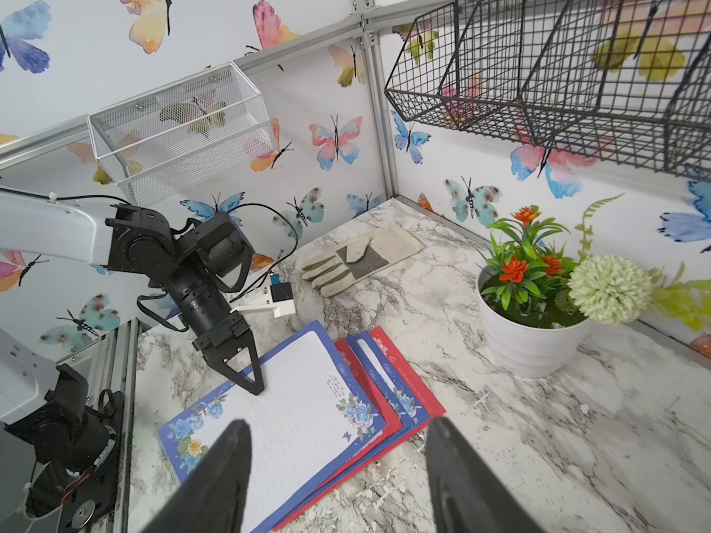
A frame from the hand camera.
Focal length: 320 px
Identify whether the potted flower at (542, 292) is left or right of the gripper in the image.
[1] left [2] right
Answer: [2]
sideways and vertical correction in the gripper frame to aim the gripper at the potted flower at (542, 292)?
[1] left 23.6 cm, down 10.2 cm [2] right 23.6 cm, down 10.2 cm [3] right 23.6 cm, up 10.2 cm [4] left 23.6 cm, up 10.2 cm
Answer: [2]
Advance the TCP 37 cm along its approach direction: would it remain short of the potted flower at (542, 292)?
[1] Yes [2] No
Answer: [2]
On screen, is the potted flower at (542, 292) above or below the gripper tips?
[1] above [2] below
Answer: [1]
